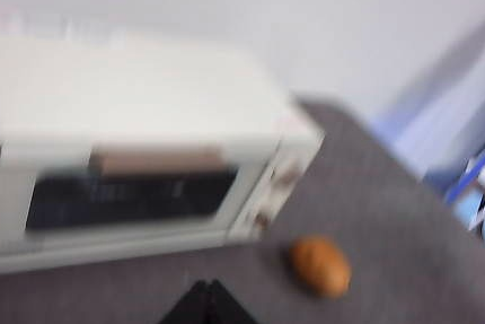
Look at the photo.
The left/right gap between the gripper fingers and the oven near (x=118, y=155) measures 8 centimetres to the left.
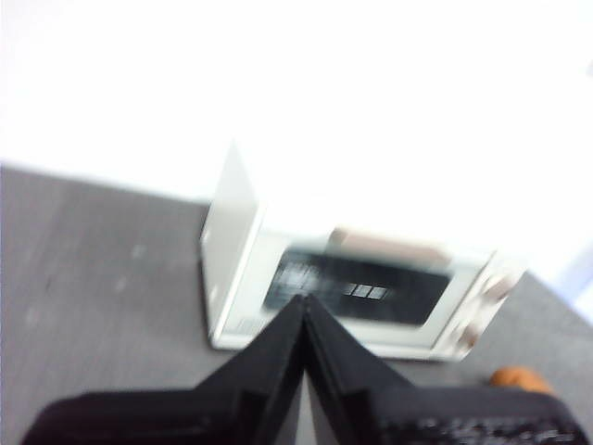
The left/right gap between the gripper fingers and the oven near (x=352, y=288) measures 5 centimetres to the right.
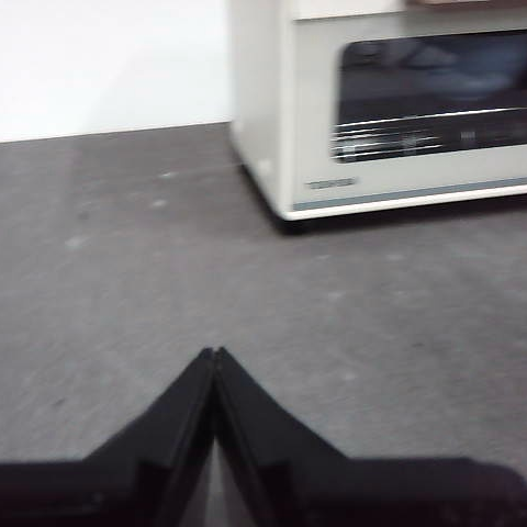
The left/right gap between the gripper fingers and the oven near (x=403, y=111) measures 14 centimetres to the right.
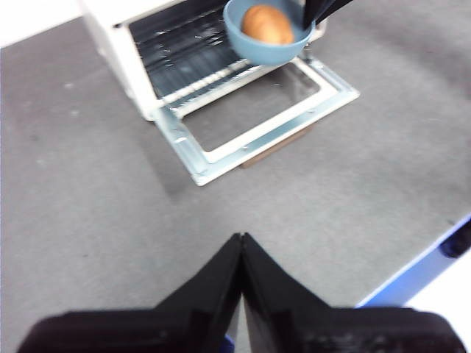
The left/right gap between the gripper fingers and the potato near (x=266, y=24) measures 3 centimetres to the right.
